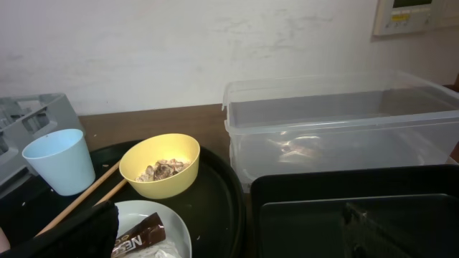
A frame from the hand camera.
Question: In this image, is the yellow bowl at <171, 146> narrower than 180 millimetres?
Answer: Yes.

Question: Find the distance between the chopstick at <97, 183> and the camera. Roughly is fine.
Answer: 370 millimetres from the camera.

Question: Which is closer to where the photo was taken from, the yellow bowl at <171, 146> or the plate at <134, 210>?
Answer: The plate is closer to the camera.

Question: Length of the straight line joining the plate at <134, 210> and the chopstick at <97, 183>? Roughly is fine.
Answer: About 110 millimetres, straight-line.

